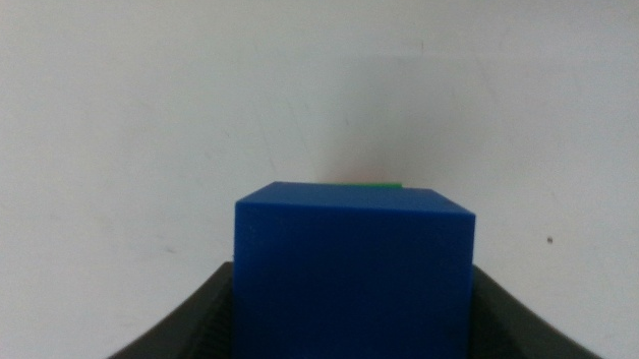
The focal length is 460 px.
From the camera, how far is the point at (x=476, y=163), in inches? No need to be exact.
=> ~12in.
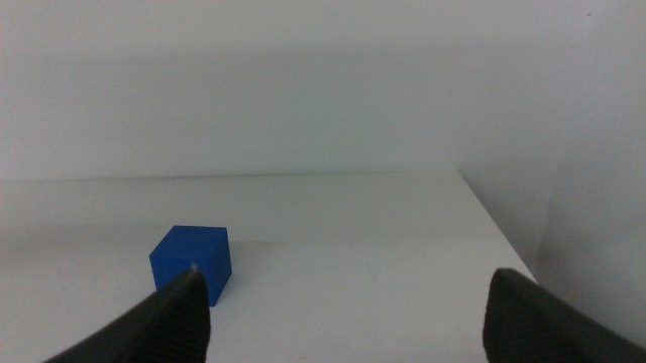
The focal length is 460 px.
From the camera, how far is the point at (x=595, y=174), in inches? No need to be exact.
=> ~23in.
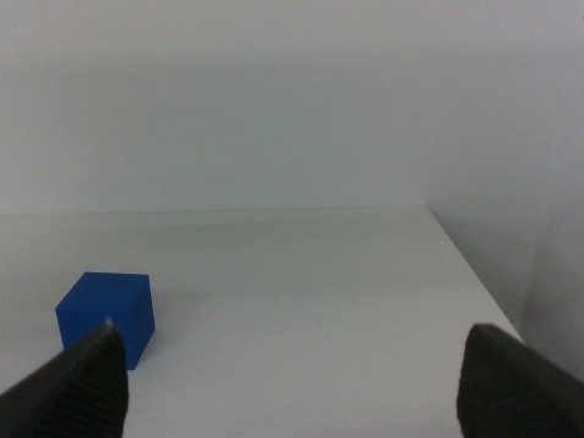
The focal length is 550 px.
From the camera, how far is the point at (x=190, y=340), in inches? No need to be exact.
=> ~17in.
